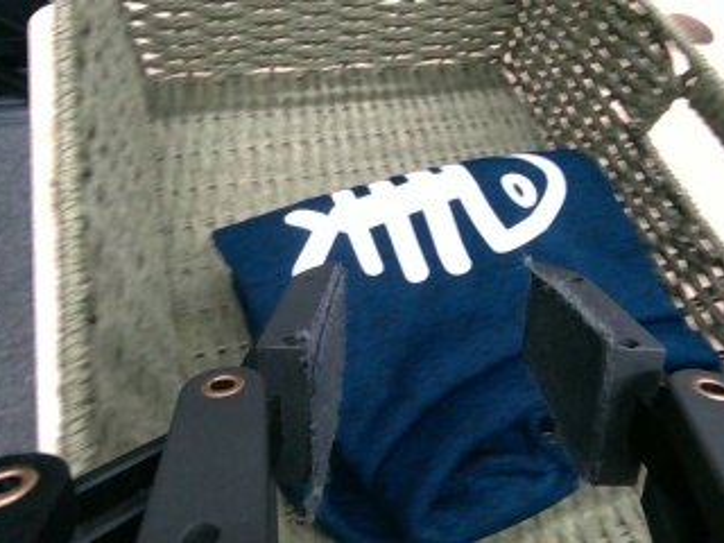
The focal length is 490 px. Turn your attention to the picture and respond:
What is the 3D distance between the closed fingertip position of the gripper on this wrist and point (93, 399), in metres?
0.081

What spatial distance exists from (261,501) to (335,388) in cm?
4.4

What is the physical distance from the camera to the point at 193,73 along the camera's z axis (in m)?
0.329

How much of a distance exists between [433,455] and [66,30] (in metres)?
0.193

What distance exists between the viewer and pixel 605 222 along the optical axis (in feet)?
0.807

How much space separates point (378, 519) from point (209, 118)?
0.255 m

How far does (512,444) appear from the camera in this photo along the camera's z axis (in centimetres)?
18.7

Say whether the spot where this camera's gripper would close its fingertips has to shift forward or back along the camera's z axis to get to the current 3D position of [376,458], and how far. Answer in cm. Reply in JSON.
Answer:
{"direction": "forward", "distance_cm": 6.6}

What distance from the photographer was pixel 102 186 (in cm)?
16.5

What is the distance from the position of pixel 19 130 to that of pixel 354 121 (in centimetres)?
122.2

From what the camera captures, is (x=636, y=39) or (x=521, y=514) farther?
(x=636, y=39)

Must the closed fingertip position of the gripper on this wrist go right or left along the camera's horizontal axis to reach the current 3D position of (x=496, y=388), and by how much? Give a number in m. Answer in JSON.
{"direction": "right", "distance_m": 0.035}

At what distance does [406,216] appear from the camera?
9.11 inches

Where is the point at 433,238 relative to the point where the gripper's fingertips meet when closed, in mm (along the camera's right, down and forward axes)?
(17, -23, 116)

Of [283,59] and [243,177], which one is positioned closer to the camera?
[243,177]

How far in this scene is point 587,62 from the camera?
0.921ft

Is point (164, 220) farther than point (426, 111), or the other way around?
point (426, 111)

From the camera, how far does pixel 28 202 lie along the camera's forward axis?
1.121 meters

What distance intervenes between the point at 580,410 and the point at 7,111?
4.699 feet

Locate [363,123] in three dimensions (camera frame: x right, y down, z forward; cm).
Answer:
(0.1, -10.0, 33.1)

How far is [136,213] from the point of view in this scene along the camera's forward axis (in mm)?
204

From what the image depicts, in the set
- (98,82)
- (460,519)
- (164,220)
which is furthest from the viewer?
(164,220)

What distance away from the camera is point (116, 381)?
0.445ft

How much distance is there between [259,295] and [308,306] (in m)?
0.124

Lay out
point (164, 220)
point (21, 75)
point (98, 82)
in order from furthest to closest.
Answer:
1. point (21, 75)
2. point (164, 220)
3. point (98, 82)

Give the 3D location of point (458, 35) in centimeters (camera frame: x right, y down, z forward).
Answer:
(6.9, -17.0, 34.7)

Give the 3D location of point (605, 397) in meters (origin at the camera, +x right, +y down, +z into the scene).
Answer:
(0.037, 0.019, 0.072)
